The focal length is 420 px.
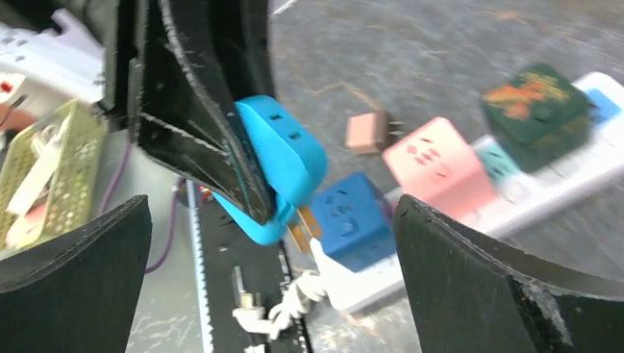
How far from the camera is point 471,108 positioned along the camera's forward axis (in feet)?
1.444

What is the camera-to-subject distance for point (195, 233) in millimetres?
562

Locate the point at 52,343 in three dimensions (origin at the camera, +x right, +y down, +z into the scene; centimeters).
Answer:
(-5.2, 3.3, 8.0)

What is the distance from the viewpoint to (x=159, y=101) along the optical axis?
0.195 m

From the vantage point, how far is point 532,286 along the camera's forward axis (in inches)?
2.95

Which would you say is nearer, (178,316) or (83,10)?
(83,10)

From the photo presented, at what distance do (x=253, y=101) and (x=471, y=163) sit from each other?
0.653 ft

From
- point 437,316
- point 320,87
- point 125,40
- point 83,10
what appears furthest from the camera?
point 320,87

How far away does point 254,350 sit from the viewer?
1.464 ft

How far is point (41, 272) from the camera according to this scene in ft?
0.253

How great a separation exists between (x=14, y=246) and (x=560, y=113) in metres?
0.781

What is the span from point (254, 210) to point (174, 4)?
96 mm

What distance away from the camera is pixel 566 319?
6.6 centimetres

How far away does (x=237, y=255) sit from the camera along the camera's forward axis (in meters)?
0.507

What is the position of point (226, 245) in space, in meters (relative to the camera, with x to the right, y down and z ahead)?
(-0.109, 0.087, 0.523)

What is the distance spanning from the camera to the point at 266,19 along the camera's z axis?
0.203m

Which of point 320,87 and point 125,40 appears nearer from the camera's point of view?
point 125,40

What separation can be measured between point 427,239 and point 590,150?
0.292m

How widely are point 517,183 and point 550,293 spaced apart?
31.7 centimetres

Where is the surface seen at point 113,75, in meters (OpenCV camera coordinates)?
(-0.095, -0.048, 0.188)

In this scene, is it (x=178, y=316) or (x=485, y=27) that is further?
(x=178, y=316)

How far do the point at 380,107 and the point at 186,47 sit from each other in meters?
0.358

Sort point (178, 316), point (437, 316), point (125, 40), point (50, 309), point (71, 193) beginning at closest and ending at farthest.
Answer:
point (50, 309) < point (437, 316) < point (125, 40) < point (178, 316) < point (71, 193)
